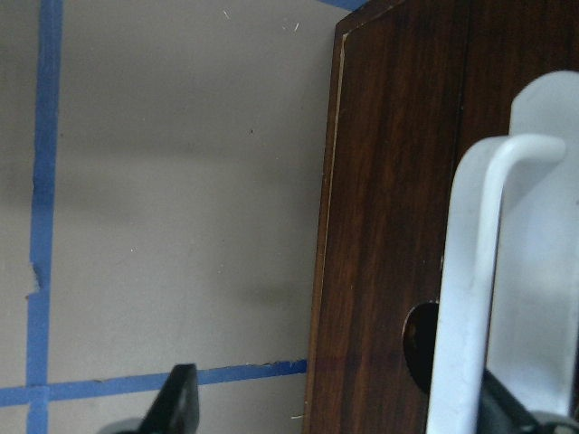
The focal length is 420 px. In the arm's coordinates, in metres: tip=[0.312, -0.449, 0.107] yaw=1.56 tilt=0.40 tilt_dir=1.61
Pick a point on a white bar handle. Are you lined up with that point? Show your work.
White bar handle: at (470, 298)
Spot straight below the gripper: (241, 298)
Gap right in the picture ≈ 0.026 m
Gap up in the picture ≈ 0.036 m
Picture right, in the arm's axes = (cos(yaw), sin(yaw)) = (cos(1.56), sin(1.56)) = (0.011, 1.000)
Picture up, in the arm's axes = (-sin(yaw), cos(yaw)) = (-1.000, 0.011)
Move = gap right · picture right + gap up · picture up = 0.026 · (0.011, 1.000) + 0.036 · (-1.000, 0.011) = (-0.036, 0.026) m
Target = tip + move = (0.312, -0.449) + (-0.036, 0.026) = (0.276, -0.423) m
Length of the move = √((-0.036)² + 0.026²) = 0.044 m
Lined up (within 0.02 m)? 0.044 ≥ 0.02, so no
